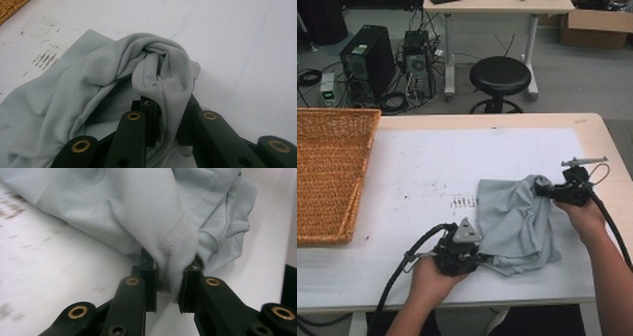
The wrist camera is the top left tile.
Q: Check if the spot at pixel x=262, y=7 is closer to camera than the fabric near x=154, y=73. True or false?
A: false
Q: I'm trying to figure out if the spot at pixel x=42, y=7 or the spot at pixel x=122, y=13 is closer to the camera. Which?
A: The spot at pixel x=122, y=13 is nearer.
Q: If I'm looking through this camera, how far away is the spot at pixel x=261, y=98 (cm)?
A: I'd say 10.6 centimeters.
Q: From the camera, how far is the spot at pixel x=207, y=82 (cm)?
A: That's 12.4 centimeters.
